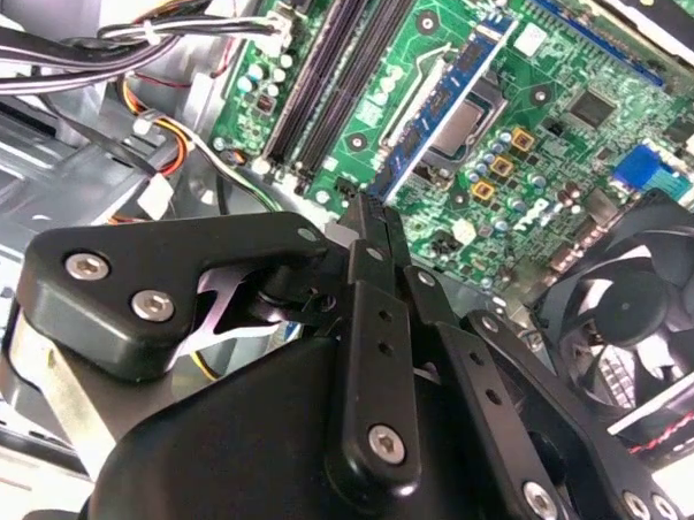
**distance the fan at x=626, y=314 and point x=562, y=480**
roughly 5.7 inches

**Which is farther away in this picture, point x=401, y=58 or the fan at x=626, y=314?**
point x=401, y=58

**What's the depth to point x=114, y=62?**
roughly 7.9 inches

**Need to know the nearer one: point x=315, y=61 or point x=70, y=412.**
point x=70, y=412

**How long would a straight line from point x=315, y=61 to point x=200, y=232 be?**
roughly 7.2 inches

